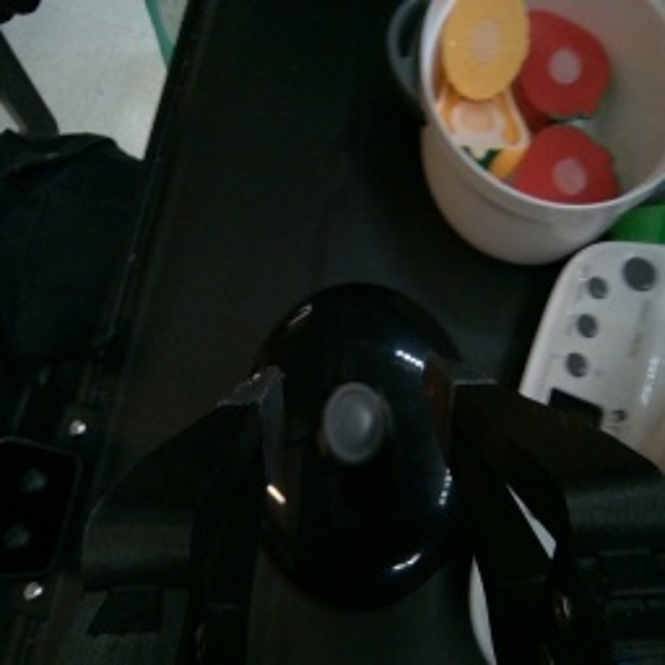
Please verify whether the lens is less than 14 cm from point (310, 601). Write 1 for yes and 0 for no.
0
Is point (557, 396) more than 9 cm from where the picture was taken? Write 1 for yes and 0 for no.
1
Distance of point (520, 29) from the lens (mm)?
Somewhere near 222 mm.
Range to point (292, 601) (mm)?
Roughly 205 mm from the viewpoint.
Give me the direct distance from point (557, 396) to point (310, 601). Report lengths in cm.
That's roughly 14.4 cm.
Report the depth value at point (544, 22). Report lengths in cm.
23.5 cm from the camera.
